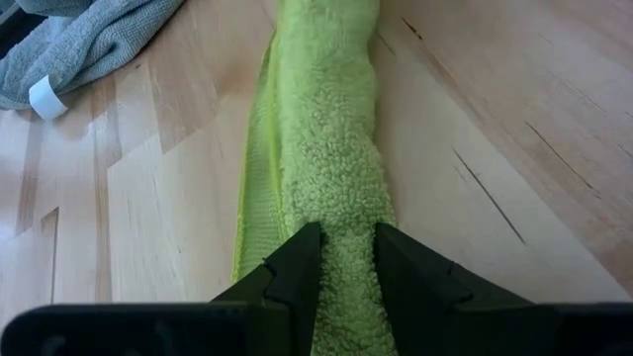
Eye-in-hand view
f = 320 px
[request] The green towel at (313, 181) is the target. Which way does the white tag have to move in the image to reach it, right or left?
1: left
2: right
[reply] 2
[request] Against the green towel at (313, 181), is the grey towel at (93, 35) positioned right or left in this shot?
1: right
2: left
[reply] 2
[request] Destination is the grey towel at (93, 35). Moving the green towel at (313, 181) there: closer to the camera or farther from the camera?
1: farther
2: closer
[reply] 1
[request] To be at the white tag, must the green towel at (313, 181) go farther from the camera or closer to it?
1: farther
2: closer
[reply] 1
